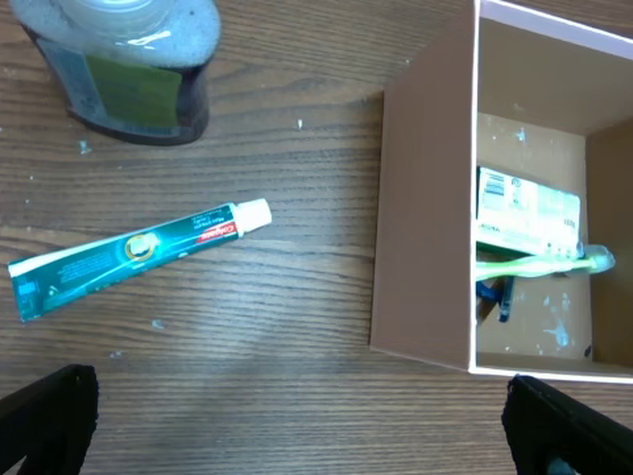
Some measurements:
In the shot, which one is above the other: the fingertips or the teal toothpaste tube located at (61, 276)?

The teal toothpaste tube located at (61, 276) appears above the fingertips in the shot.

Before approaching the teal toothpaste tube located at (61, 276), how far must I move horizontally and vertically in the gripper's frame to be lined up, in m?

Move the gripper 0.128 m to the left and 0.048 m down.

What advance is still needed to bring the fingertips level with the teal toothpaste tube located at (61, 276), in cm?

About 12.8 cm, forward only.

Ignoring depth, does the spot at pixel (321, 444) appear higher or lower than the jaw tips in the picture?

In the picture, the spot at pixel (321, 444) appears lower than the jaw tips.

